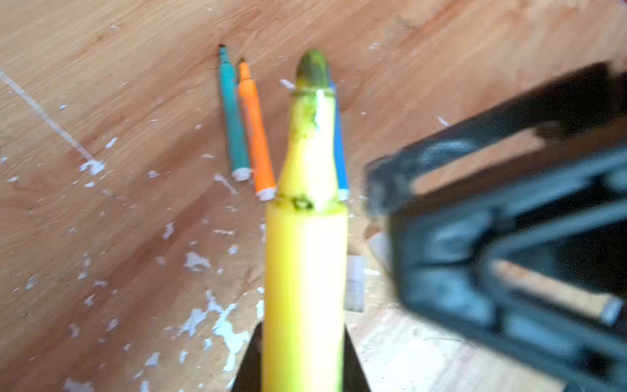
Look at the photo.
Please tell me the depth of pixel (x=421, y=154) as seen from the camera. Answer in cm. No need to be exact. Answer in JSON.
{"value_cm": 10}

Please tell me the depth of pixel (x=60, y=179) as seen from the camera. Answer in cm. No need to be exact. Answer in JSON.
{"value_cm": 23}

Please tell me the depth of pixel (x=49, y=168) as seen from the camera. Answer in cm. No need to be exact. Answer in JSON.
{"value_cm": 23}

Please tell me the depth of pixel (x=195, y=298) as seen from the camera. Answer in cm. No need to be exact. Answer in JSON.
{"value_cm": 23}

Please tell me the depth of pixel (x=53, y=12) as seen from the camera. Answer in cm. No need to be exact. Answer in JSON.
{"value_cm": 26}

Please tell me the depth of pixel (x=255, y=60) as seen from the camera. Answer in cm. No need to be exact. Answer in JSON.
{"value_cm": 28}

